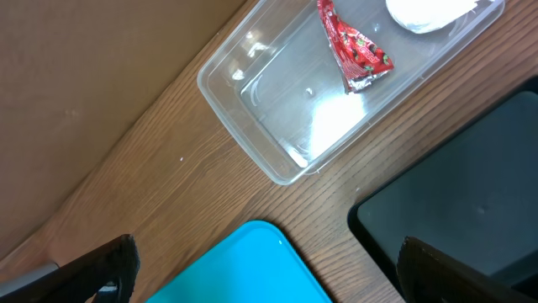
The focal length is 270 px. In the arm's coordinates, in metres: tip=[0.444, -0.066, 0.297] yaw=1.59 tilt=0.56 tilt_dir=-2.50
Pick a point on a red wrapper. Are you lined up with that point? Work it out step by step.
Red wrapper: at (365, 62)
Spot straight below the gripper: (342, 178)
Error right in the picture ≈ 0.031 m
Error up in the picture ≈ 0.155 m
Picture right, in the arm's axes = (cos(yaw), sin(yaw)) = (cos(1.59), sin(1.59)) = (-0.019, 1.000)
Picture up, in the arm's axes = (-sin(yaw), cos(yaw)) = (-1.000, -0.019)
Move = error right * picture right + error up * picture up = 0.031 * (-0.019, 1.000) + 0.155 * (-1.000, -0.019) = (-0.156, 0.028) m
Target = tip + move = (0.444, -0.066) + (-0.156, 0.028) = (0.288, -0.038) m
Distance to move = sqrt((-0.156)^2 + 0.028^2) = 0.158 m
Lined up (within 0.02 m)? 0.158 >= 0.02, so no
